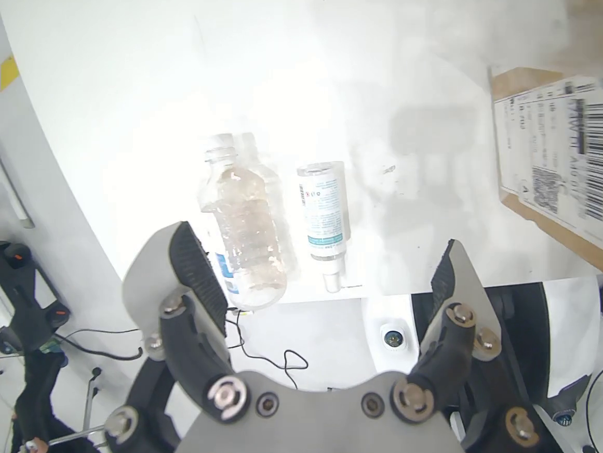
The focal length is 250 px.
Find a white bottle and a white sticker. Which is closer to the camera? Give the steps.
White bottle: pixel (319, 180), depth: about 22.6 cm
White sticker: pixel (568, 140), depth: about 12.4 cm
Compare the depths: 12.4 < 22.6
Closer to the camera: white sticker
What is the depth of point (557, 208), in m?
0.148
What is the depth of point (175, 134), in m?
0.272
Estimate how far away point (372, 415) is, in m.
0.059
